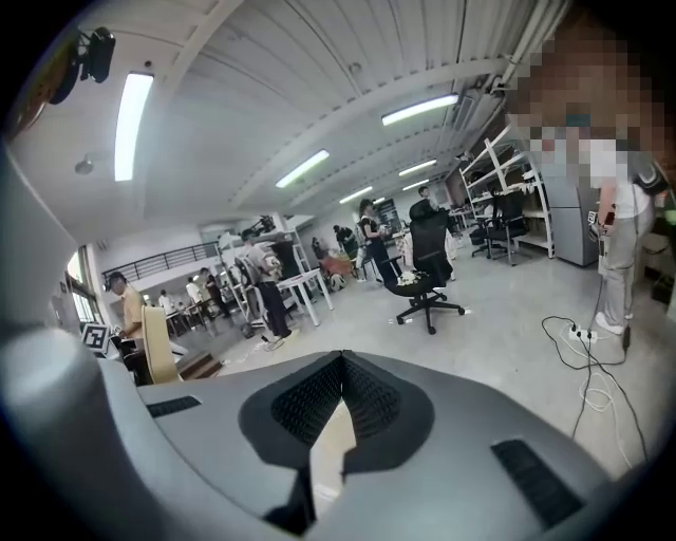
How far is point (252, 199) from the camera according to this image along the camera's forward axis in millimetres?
3279

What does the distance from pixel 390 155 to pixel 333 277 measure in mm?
3434

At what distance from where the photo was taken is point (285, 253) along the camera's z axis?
3.063 meters

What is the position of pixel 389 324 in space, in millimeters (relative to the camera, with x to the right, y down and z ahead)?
(492, 562, 1601)

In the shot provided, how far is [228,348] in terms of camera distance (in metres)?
2.397

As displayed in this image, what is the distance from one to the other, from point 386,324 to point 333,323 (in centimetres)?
77.6

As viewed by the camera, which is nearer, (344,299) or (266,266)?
(266,266)

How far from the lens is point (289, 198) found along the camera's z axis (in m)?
4.159

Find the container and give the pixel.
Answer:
(158,343)

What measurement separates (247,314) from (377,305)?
2.604m

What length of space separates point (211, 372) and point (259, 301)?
1334 millimetres

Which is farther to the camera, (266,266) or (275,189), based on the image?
(275,189)

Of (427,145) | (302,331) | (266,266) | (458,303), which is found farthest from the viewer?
(427,145)

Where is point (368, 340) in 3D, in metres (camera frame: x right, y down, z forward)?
(0.249, 0.674, 1.475)

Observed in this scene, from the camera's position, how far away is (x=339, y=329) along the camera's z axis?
1.907 metres

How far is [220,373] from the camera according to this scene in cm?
163.7

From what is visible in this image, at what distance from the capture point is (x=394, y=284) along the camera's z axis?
1.463 meters

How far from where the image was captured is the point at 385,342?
135.0 cm
